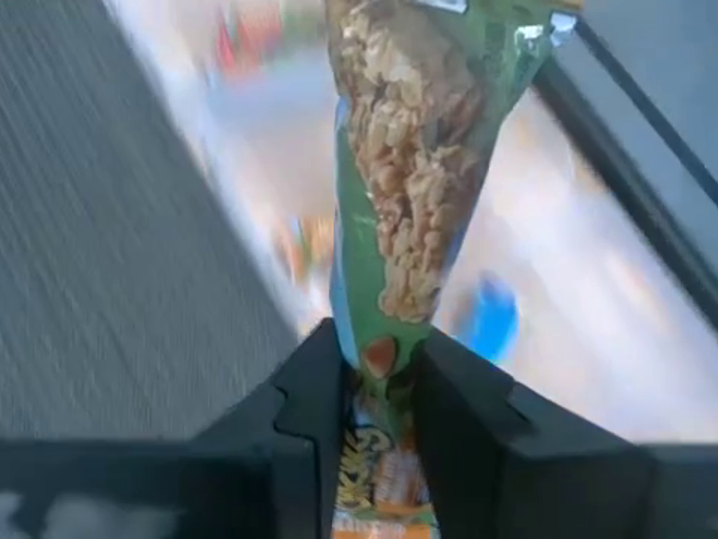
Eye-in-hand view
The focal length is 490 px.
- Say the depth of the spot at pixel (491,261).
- 36.8cm
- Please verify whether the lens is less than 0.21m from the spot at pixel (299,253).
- No
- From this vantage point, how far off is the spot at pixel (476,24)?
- 6.7cm
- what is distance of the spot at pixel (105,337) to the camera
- 28.0cm
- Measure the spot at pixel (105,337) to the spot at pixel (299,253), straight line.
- 13.1cm
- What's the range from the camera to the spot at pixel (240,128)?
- 35.2cm
